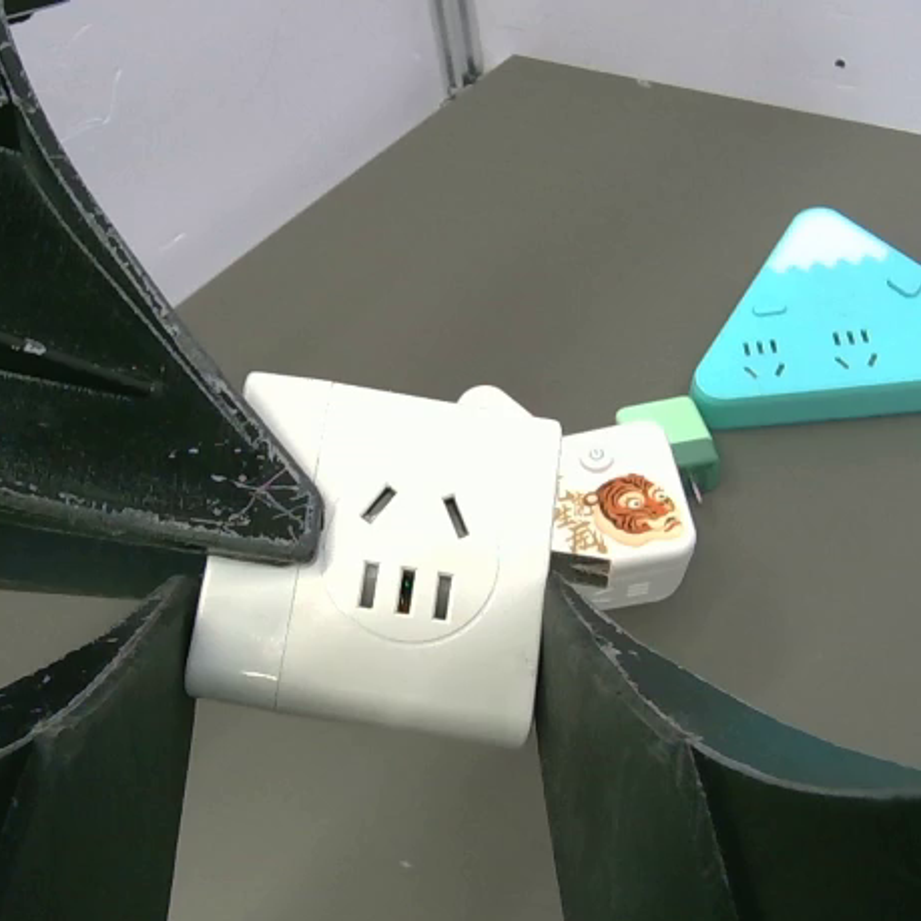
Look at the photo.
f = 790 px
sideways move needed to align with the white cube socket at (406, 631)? right: 0.6 cm
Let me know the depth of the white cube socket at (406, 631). 12.9 cm
